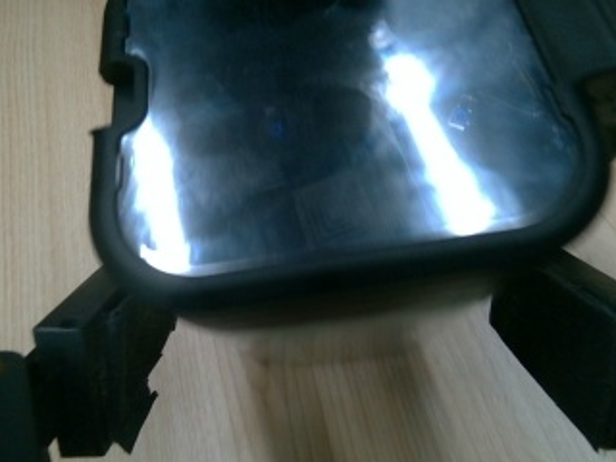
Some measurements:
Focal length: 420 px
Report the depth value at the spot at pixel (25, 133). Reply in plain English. Its depth is about 17.6 centimeters.
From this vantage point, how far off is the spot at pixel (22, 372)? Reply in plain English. 5.9 centimeters from the camera.
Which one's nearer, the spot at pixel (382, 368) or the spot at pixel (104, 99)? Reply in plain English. The nearer one is the spot at pixel (382, 368).
